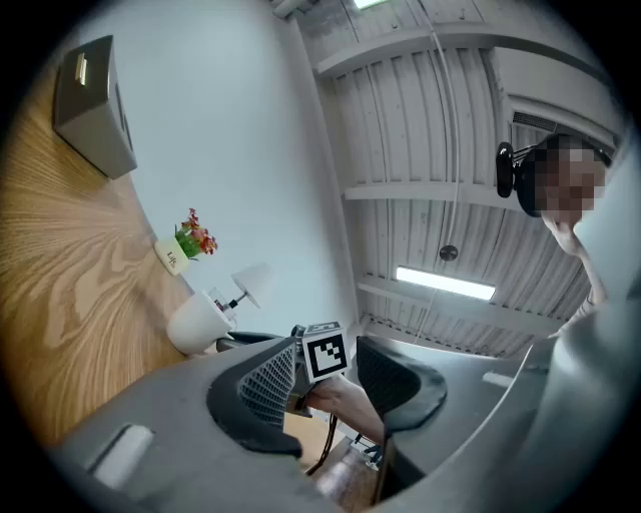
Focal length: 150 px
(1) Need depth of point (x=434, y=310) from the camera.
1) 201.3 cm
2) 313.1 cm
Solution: 1
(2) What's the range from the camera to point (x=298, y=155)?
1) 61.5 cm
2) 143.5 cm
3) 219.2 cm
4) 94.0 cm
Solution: 2
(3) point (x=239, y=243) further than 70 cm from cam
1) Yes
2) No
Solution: 1
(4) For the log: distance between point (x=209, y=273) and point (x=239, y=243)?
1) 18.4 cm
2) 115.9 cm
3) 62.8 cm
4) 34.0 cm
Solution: 4
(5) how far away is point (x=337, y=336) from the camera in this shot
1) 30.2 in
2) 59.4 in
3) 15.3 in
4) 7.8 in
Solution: 4
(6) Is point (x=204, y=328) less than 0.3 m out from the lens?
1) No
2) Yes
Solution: 2
